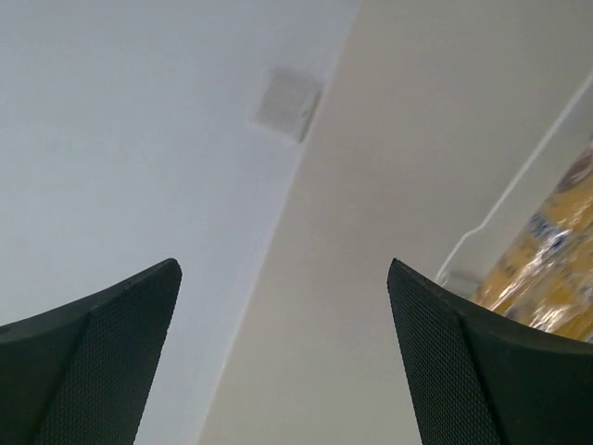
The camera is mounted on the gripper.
Which one's nearer, the point at x=541, y=174 or the bag at x=556, y=269?
The bag at x=556, y=269
which of the point at x=520, y=427 and the point at x=523, y=196 does the camera see from farther away
The point at x=523, y=196
Compared with the point at x=520, y=329, is the point at x=409, y=80 closer to the camera? Yes or no?
No
what is distance of the point at x=25, y=424 to the camera
Approximately 6.9 cm
Give me the range from the camera to the point at x=157, y=407.
Approximately 55.9 cm
Distance from the point at x=520, y=427 to the bag at x=556, y=269?
Approximately 25.9 cm
